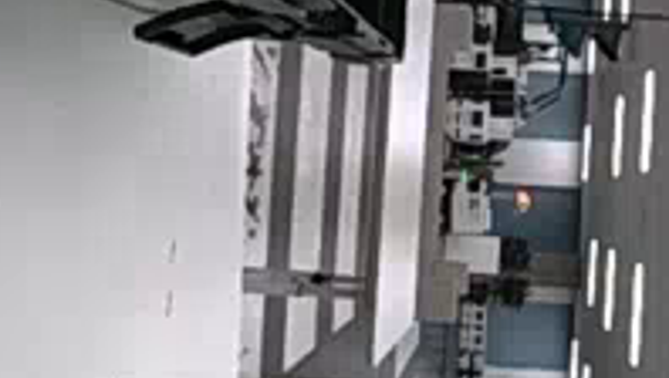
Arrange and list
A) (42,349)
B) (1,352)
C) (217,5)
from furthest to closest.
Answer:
(42,349), (1,352), (217,5)

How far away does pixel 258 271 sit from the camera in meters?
1.74

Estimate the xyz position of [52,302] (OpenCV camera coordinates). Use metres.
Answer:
(-0.142, 0.058, 0.411)

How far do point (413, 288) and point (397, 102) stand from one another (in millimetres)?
569

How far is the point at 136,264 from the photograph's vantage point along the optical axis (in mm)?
491

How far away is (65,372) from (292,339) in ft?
10.49

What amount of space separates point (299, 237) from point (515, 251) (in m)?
7.63

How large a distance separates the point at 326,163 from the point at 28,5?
3571mm

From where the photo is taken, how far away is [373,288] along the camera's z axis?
1.40 meters

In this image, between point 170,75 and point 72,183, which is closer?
point 72,183

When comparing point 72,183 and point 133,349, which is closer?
point 72,183

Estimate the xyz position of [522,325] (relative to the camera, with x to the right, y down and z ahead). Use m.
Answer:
(2.819, 2.066, 10.748)

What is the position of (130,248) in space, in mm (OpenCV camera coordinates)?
(-123, 36, 484)

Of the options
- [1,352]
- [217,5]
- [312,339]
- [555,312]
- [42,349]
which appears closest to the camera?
[217,5]

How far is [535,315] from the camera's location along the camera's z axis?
10.68m

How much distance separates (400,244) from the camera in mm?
1611

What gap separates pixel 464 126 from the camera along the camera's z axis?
30.860 ft

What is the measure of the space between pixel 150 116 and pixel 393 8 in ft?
0.60

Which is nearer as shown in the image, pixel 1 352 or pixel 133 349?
pixel 1 352

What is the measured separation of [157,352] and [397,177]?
40.66 inches

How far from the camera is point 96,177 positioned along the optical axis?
440mm

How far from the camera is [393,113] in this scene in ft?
4.75

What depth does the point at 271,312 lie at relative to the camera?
10.639ft
